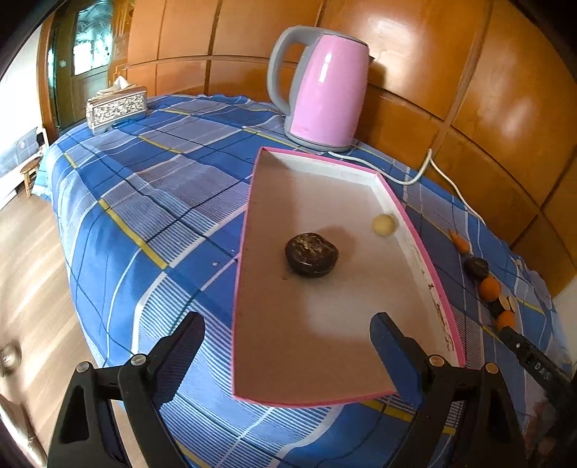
width of the dark wrinkled fruit located at x=311, y=254 in scene	4 centimetres
the pink electric kettle vs the pink-rimmed tray closest	The pink-rimmed tray
larger camera distance the small pale round fruit located at x=384, y=225 or the dark wrinkled fruit located at x=311, y=254	The small pale round fruit
